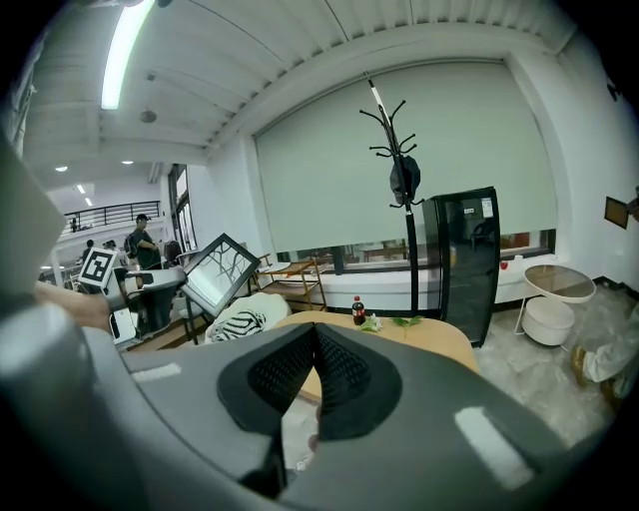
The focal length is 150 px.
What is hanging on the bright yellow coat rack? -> The coat rack is black, and a dark cap-like item hangs on it.
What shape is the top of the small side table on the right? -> The side table's top is round.
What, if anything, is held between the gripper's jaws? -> The gripper does not appear to be holding anything.
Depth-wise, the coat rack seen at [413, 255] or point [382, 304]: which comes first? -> The coat rack seen at [413, 255].
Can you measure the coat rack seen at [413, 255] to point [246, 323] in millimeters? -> 1351 millimeters.
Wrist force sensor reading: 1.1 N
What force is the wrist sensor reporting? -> The wrist sensor is reporting a force of 1.1 N.
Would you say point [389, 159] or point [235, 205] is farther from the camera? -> Point [235, 205].
